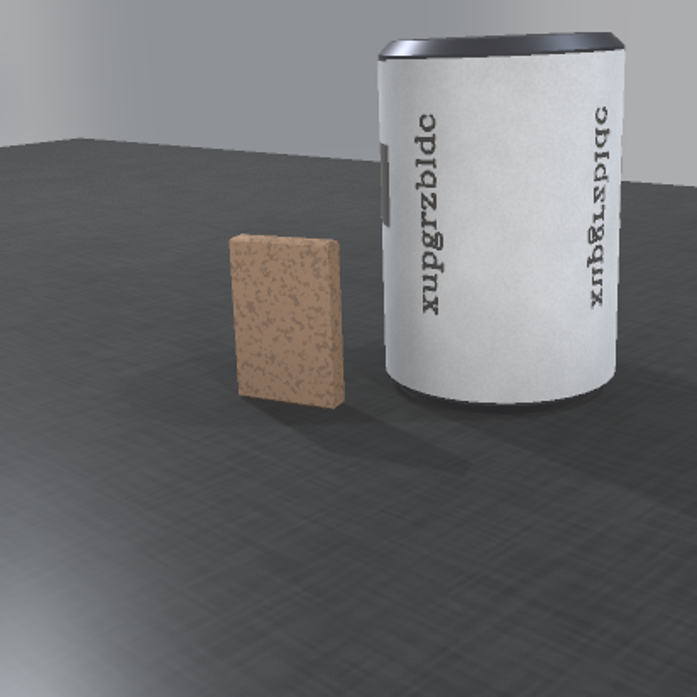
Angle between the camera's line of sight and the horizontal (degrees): 17°
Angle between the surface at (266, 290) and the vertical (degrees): 0°
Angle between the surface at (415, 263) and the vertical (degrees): 0°
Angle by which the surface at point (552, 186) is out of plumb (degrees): 0°
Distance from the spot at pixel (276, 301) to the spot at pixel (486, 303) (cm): 6.5 cm
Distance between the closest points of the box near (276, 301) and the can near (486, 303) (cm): 1.7 cm
